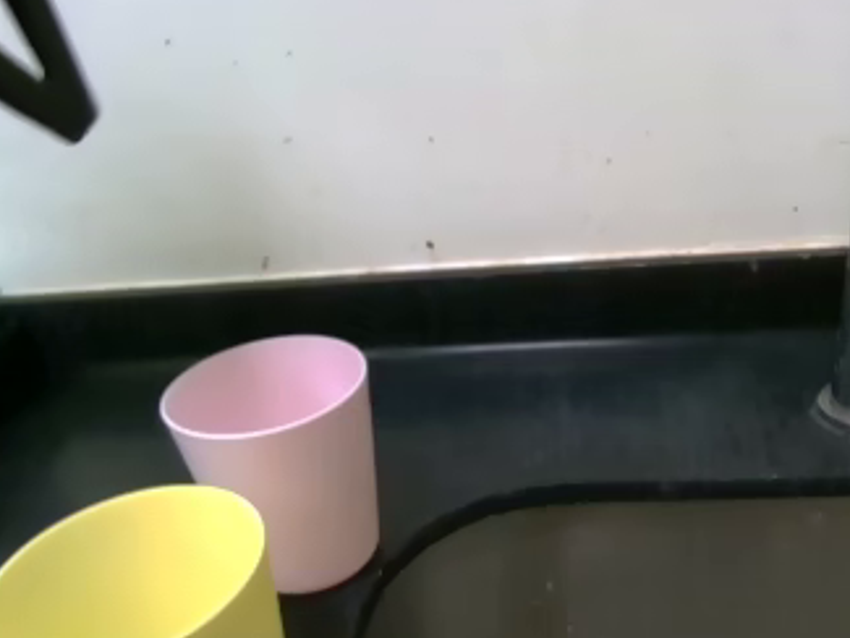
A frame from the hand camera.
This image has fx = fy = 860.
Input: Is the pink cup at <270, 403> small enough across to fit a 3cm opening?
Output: Nope
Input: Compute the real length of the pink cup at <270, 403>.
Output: ~9.7cm
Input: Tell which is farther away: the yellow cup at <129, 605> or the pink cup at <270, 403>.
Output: The pink cup
